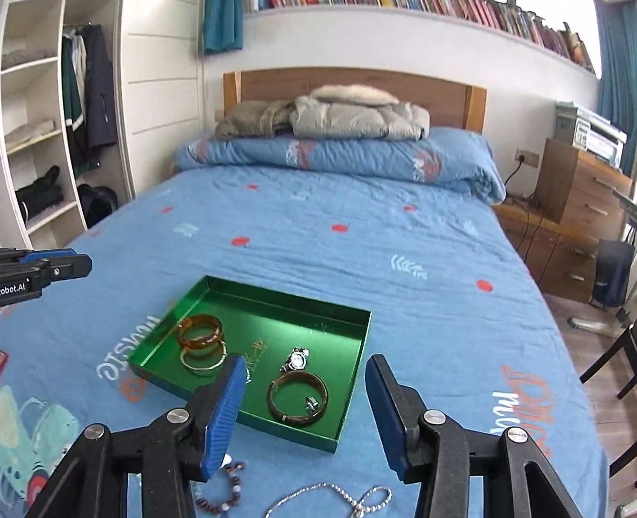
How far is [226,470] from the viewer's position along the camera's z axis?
0.789ft

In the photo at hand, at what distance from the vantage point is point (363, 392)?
13.71 inches

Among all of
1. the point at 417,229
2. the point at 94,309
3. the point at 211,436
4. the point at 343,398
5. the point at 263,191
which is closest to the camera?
the point at 211,436

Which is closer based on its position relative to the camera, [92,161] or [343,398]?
[343,398]

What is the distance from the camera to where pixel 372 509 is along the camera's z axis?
214 mm

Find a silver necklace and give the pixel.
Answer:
[328, 511]

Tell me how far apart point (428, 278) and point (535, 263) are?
1.189 m

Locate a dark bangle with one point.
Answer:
[298, 397]

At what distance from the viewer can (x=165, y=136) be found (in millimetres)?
1497

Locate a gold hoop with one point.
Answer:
(203, 359)

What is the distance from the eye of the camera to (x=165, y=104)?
55.81 inches

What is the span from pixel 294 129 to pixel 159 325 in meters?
1.055

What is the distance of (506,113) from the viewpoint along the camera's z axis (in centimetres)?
129.9

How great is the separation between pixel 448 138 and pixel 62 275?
142.3cm

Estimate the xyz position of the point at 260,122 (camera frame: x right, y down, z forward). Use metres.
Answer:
(-0.258, -0.626, 1.222)

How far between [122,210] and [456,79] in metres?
1.764

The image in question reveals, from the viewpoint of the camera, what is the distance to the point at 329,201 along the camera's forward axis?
916 mm

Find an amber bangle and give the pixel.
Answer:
(200, 330)

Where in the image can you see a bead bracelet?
(228, 487)

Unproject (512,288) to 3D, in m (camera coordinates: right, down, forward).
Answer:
(0.455, 0.060, 0.574)

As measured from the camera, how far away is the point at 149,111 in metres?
1.304

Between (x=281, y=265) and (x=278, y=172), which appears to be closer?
(x=281, y=265)

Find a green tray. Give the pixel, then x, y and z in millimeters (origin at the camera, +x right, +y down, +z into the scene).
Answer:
(280, 302), at (-62, 71, 476)
